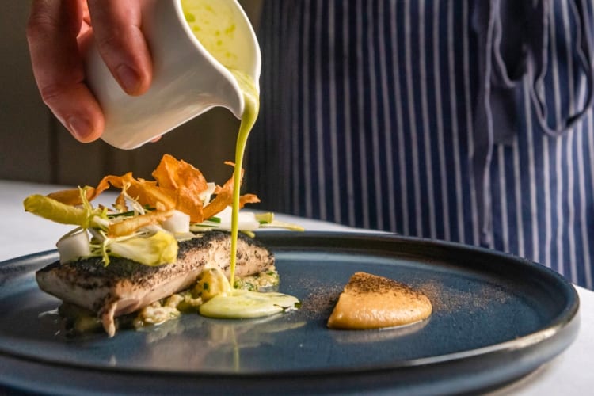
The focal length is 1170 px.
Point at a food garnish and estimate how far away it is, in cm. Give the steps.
Location: (145, 214)
Edge pixels: (26, 209), (297, 226)
Size in pixels = sqrt((297 - 26)^2 + (226 - 209)^2) = 272 px
Physical size ≈ 12.6 cm
Distance from the camera = focal length * physical size / size in pixels = 1170 * 12.6 / 272 = 54.2 cm
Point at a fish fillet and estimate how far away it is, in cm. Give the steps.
Location: (145, 279)
Edge pixels: (40, 288), (271, 253)
Size in pixels = sqrt((271 - 40)^2 + (288 - 253)^2) = 234 px
Physical size ≈ 10.1 cm
Distance from the camera = focal length * physical size / size in pixels = 1170 * 10.1 / 234 = 50.5 cm
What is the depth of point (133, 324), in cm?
49.7
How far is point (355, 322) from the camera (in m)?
0.486
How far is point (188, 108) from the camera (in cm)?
49.6
